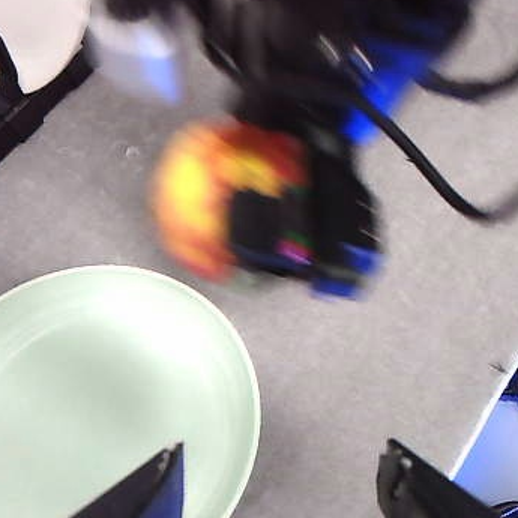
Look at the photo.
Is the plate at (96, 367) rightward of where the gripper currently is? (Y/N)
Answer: N
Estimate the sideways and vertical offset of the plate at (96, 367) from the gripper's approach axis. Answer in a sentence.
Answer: Move 11.7 centimetres left and 10.2 centimetres down.
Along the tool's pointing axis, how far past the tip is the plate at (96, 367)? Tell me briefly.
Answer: Roughly 27.7 centimetres.
